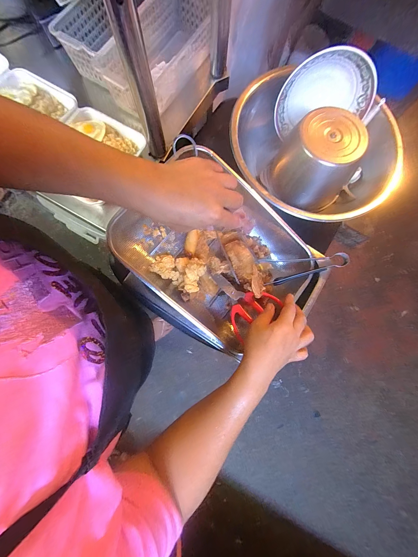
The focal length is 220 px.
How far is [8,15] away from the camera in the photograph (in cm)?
51.8

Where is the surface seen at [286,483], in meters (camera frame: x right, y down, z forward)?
(0.368, 0.971, 1.047)

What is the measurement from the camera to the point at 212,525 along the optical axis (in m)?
1.07

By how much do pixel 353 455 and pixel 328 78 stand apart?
59.88 inches

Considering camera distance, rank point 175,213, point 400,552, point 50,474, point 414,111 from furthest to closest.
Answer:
point 414,111, point 400,552, point 175,213, point 50,474

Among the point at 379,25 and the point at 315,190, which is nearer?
the point at 315,190

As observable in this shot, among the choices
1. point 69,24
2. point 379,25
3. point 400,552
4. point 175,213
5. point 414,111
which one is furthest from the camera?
point 414,111

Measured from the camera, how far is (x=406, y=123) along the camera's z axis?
4.089 feet

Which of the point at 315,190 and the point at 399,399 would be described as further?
the point at 399,399

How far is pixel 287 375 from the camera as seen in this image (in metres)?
1.15

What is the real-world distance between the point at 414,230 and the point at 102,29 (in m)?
1.70

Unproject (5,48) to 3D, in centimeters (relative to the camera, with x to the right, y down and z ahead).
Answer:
(-46.7, -52.7, 50.7)

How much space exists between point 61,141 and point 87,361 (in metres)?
0.21

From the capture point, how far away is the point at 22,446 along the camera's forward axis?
0.15 m

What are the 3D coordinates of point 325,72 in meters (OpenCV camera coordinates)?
(0.253, -0.450, 0.482)

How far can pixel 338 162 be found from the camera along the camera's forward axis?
1.406 ft

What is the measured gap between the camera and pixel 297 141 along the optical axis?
17.68 inches

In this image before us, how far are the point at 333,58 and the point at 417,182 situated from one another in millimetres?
1331

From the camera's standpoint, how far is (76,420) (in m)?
0.18

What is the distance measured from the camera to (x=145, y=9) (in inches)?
17.40

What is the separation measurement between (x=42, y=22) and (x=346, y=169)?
2.409 feet

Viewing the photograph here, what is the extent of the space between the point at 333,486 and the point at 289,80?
5.204 feet

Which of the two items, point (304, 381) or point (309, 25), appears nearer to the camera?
point (309, 25)
